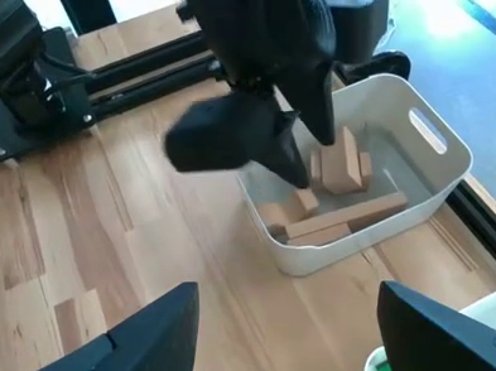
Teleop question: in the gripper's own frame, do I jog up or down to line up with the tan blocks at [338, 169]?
Down
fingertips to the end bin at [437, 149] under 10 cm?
No
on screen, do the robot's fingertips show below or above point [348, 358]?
Above
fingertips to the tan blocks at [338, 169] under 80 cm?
Yes
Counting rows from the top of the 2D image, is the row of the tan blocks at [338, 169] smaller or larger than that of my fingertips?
Smaller
